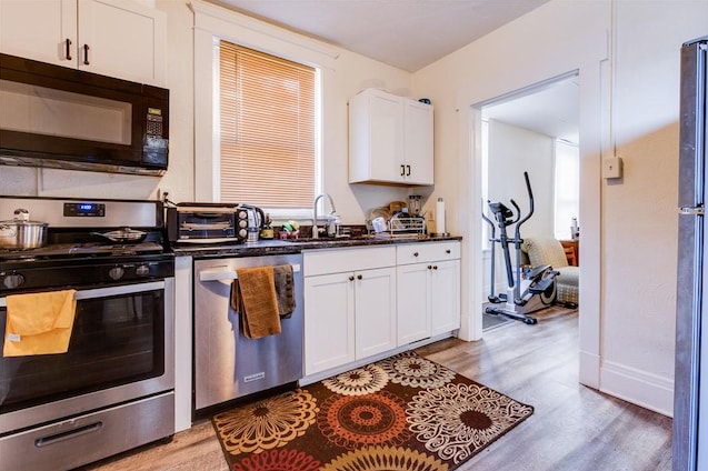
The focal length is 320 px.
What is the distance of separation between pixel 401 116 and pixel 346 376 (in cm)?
229

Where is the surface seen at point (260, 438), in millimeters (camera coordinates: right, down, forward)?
(-477, 1037, 1621)

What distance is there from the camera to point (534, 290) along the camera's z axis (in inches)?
150

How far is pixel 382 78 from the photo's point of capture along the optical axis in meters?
3.23

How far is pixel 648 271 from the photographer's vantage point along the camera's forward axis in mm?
1868

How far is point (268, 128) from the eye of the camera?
2.63m

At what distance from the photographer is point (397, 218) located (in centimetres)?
291

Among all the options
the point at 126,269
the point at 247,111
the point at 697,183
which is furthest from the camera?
the point at 247,111

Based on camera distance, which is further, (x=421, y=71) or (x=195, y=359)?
(x=421, y=71)

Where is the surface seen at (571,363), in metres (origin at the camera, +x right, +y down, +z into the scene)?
(1.67, 0.98, 2.43)

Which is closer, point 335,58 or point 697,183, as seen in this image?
point 697,183

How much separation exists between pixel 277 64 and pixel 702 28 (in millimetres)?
2689

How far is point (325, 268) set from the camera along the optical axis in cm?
213

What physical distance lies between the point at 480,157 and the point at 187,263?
2.60 meters

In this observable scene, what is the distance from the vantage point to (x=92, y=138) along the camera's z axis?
1.64m

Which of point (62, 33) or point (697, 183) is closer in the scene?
point (697, 183)

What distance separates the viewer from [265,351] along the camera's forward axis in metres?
1.91

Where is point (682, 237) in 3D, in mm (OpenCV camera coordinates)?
(1177, 6, 1131)

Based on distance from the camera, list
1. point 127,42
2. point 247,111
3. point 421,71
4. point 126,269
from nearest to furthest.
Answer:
point 126,269 < point 127,42 < point 247,111 < point 421,71

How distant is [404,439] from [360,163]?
2.11 m

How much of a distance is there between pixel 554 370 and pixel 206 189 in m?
2.87

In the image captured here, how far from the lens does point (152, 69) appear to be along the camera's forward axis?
183 cm

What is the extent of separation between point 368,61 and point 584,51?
1.79m
